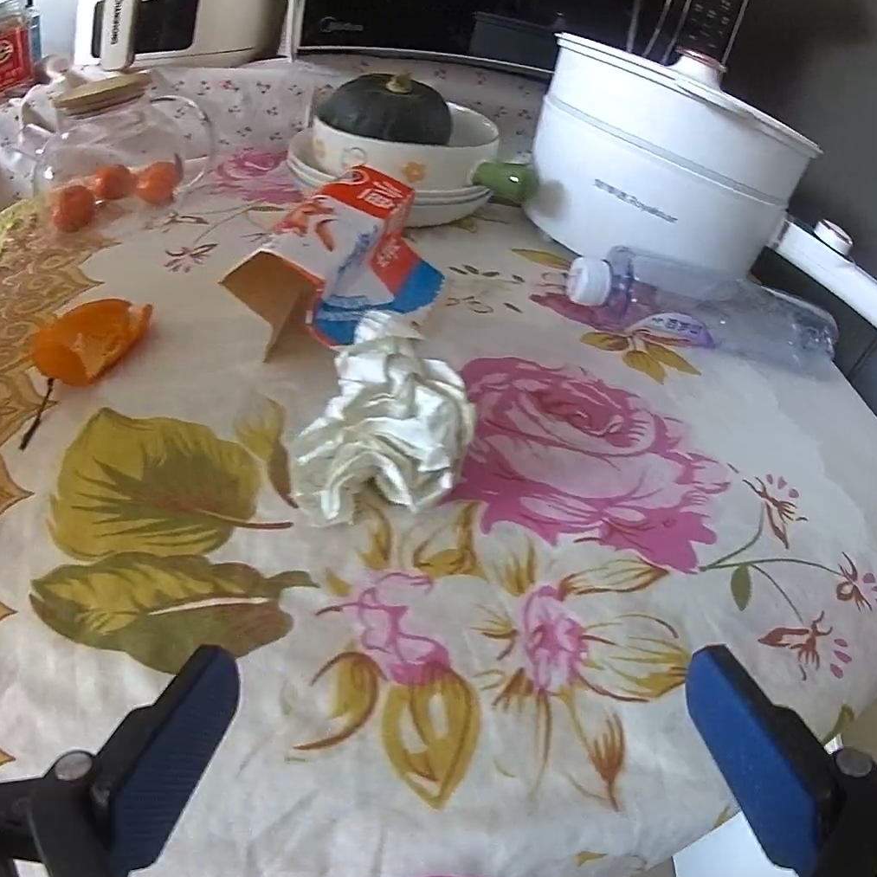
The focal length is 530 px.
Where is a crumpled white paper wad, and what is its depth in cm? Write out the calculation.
Location: (390, 428)
Edges: (339, 524), (428, 359)
Size in the image = √((428 - 339)² + (524 - 359)²) = 187 px
Physical size ≈ 7.7 cm
Depth = focal length × physical size / size in the image = 530 × 7.7 / 187 = 21.8 cm
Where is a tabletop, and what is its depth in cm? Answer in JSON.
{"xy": [788, 511], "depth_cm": 26.9}
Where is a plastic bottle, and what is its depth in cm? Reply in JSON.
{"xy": [701, 307], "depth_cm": 31.3}
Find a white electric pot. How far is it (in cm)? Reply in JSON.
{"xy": [667, 182], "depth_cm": 29.7}
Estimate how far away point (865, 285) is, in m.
0.317
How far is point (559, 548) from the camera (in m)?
0.226
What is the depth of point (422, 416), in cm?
20.3
